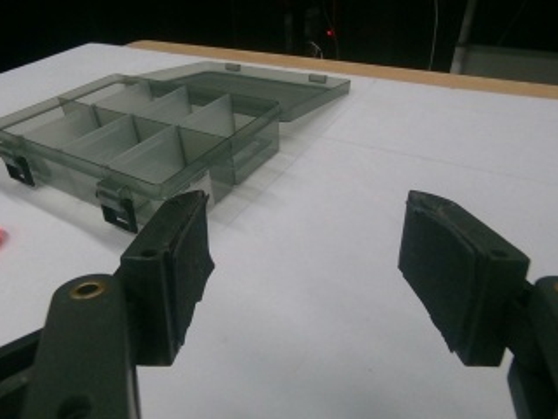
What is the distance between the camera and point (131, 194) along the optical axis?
22.1 cm

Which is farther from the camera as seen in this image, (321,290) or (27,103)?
(27,103)

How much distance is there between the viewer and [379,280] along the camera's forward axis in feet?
0.66

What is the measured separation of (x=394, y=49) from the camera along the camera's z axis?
1583 mm

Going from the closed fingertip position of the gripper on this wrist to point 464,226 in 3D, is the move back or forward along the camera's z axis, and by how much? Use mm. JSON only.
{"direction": "back", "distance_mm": 31}

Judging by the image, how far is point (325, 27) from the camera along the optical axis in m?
1.90

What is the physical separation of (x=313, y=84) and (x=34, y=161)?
0.28 meters

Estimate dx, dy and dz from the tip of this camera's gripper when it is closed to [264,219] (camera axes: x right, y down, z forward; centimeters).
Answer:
(-1.7, 0.0, 13.2)

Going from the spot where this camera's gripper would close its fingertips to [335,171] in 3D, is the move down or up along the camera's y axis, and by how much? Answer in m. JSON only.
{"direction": "up", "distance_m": 0.034}

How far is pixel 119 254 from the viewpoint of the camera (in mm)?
226

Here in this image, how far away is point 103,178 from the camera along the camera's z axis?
227 millimetres

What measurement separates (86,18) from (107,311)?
1221 millimetres

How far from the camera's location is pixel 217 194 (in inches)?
9.97

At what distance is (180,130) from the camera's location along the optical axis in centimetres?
26.6

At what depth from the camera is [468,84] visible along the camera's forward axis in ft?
1.42

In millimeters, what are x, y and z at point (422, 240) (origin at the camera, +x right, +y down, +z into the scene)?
(34, 7, 91)

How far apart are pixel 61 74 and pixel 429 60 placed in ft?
4.88

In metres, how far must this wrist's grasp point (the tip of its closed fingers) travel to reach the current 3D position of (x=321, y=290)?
0.09

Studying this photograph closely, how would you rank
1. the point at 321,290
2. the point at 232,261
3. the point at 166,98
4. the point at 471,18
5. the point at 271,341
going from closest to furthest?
the point at 271,341
the point at 321,290
the point at 232,261
the point at 166,98
the point at 471,18

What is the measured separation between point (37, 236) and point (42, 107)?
0.14 metres

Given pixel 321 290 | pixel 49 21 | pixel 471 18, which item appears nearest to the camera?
pixel 321 290

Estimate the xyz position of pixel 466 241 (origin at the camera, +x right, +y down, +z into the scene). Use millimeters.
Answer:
(37, 6, 76)

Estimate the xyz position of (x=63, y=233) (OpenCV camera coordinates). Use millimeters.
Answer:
(-141, 15, 246)

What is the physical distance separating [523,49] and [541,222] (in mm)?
1589

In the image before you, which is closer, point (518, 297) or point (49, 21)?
point (518, 297)

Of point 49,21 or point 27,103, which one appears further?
point 49,21

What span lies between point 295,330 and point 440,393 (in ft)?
0.21
